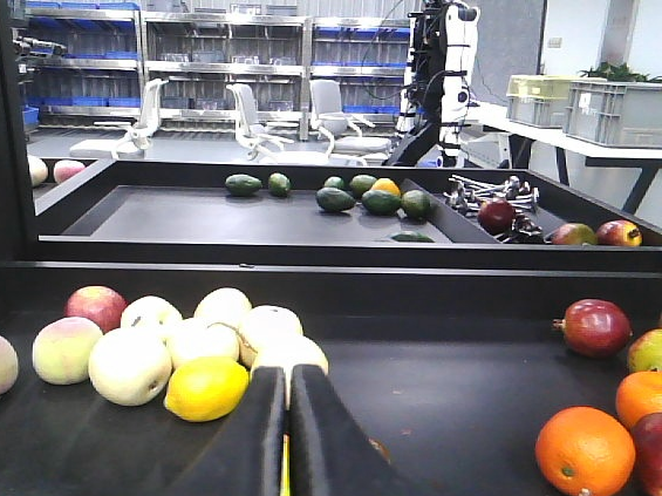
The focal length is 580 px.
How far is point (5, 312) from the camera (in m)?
0.842
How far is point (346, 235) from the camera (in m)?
1.234
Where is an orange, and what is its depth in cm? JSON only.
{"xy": [585, 450], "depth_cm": 49.5}
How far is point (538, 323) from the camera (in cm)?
86.3
